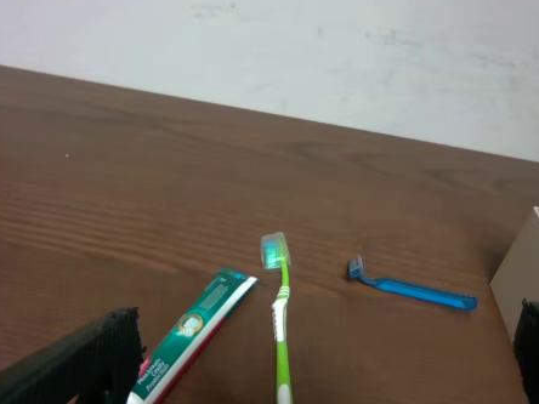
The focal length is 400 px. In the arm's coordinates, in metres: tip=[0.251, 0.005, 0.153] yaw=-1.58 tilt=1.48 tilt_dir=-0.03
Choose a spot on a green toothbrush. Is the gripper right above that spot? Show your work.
Green toothbrush: pixel (276, 259)
Going straight down, the gripper lands: below the image
Gap right in the image ≈ -0.008 m
Gap up in the image ≈ 0.189 m
Image right, in the arm's axes = (cos(yaw), sin(yaw)) = (cos(-1.58), sin(-1.58)) = (-0.009, -1.000)
Image up, in the arm's axes = (-sin(yaw), cos(yaw)) = (1.000, -0.009)
Move = gap right × image right + gap up × image up = -0.008 × (-0.009, -1.000) + 0.189 × (1.000, -0.009) = (0.189, 0.006) m
Goal = tip + move = (0.251, 0.005) + (0.189, 0.006) = (0.440, 0.011) m
Length of the move = √(0.189² + 0.006²) = 0.189 m
Lined up (within 0.02 m)? 0.189 ≥ 0.02, so no
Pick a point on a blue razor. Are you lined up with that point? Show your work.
Blue razor: pixel (459, 301)
Going straight down, the gripper lands: below the image
Gap right in the image ≈ 0.149 m
Gap up in the image ≈ 0.168 m
Image right, in the arm's axes = (cos(yaw), sin(yaw)) = (cos(-1.58), sin(-1.58)) = (-0.009, -1.000)
Image up, in the arm's axes = (-sin(yaw), cos(yaw)) = (1.000, -0.009)
Move = gap right × image right + gap up × image up = 0.149 × (-0.009, -1.000) + 0.168 × (1.000, -0.009) = (0.167, -0.151) m
Goal = tip + move = (0.251, 0.005) + (0.167, -0.151) = (0.418, -0.146) m
Length of the move = √(0.167² + (-0.151)²) = 0.225 m
Lined up (within 0.02 m)? 0.225 ≥ 0.02, so no
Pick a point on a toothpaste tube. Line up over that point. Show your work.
Toothpaste tube: pixel (181, 345)
Going straight down, the gripper lands: below the image
Gap right in the image ≈ -0.059 m
Gap up in the image ≈ 0.092 m
Image right, in the arm's axes = (cos(yaw), sin(yaw)) = (cos(-1.58), sin(-1.58)) = (-0.009, -1.000)
Image up, in the arm's axes = (-sin(yaw), cos(yaw)) = (1.000, -0.009)
Move = gap right × image right + gap up × image up = -0.059 × (-0.009, -1.000) + 0.092 × (1.000, -0.009) = (0.093, 0.058) m
Goal = tip + move = (0.251, 0.005) + (0.093, 0.058) = (0.344, 0.063) m
Length of the move = √(0.093² + 0.058²) = 0.110 m
Lined up to begin with (within 0.02 m)? 0.110 ≥ 0.02, so no
